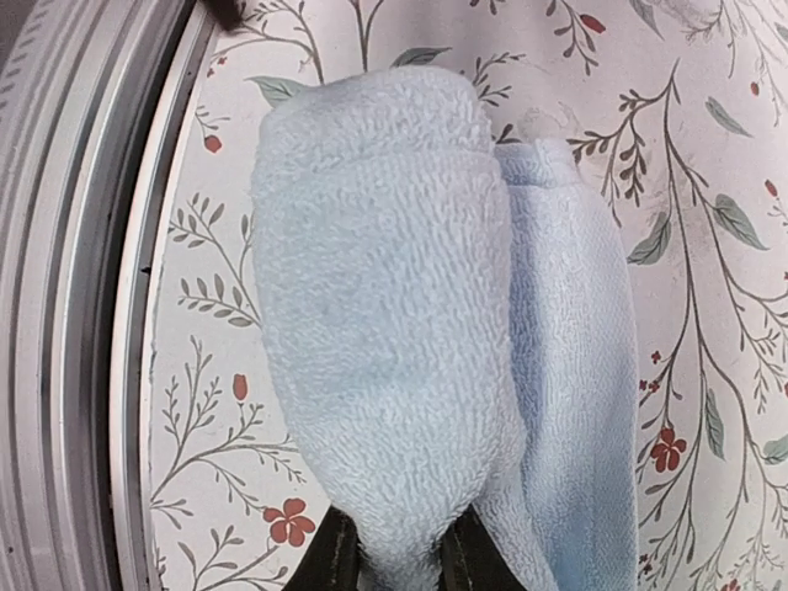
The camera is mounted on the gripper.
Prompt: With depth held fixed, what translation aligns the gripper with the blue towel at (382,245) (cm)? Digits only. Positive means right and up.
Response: -0.4, 6.4

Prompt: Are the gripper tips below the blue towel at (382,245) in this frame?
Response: yes

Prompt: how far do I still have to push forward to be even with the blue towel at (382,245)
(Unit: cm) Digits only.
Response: 0.5

